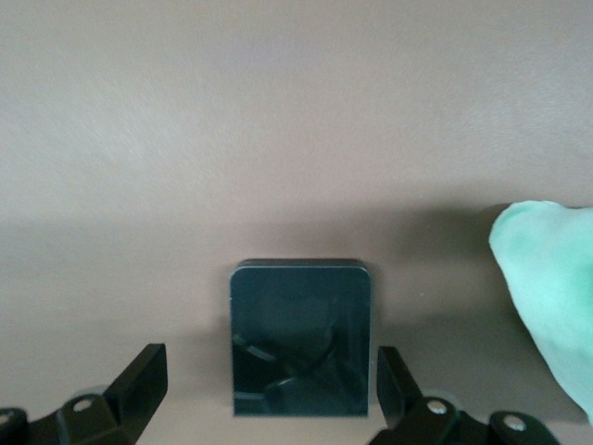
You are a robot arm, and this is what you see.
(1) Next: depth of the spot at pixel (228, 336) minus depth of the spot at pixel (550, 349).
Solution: 4.8 cm
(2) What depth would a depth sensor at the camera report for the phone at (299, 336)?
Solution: 18.7 cm
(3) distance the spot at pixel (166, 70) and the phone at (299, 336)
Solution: 15.2 cm
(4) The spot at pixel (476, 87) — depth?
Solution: 18.1 cm
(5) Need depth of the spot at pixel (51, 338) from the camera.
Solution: 20.1 cm
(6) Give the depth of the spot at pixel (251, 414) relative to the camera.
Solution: 19.3 cm
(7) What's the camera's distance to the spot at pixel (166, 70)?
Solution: 18.1 cm
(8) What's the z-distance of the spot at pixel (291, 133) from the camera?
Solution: 18.5 cm
